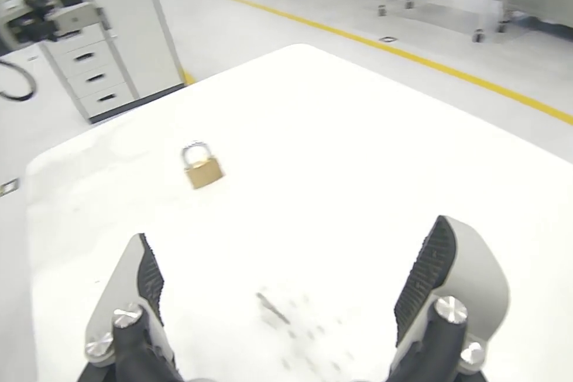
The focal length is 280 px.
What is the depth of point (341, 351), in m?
0.22
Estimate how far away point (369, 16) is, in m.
2.73
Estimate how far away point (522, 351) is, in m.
0.20
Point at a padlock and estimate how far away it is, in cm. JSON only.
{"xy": [203, 172], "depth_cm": 35.7}
